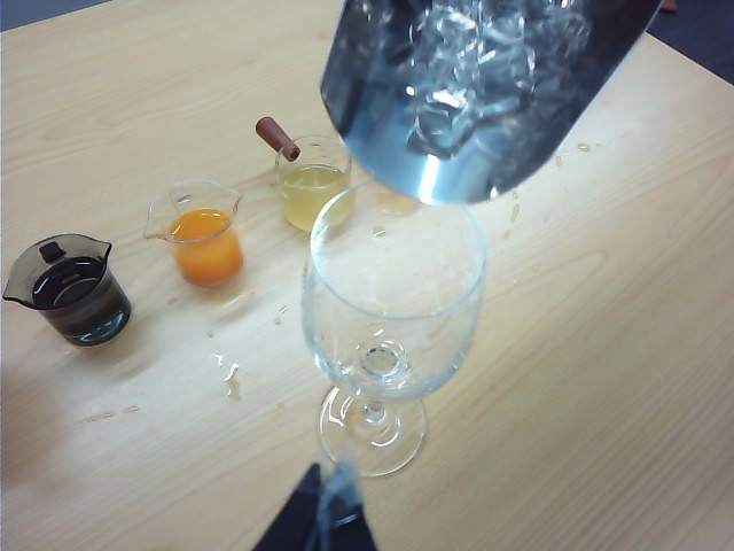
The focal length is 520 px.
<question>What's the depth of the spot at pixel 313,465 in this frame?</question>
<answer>Depth: 336 mm.</answer>
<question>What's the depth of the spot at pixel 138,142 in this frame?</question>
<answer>Depth: 488 mm.</answer>
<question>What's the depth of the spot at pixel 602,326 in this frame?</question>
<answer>Depth: 405 mm.</answer>
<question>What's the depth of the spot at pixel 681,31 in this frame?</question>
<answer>Depth: 2016 mm.</answer>
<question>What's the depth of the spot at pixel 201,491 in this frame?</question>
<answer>Depth: 323 mm.</answer>
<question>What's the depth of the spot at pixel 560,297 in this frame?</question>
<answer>Depth: 418 mm.</answer>
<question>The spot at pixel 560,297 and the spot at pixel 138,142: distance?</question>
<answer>Around 402 mm, point to point.</answer>
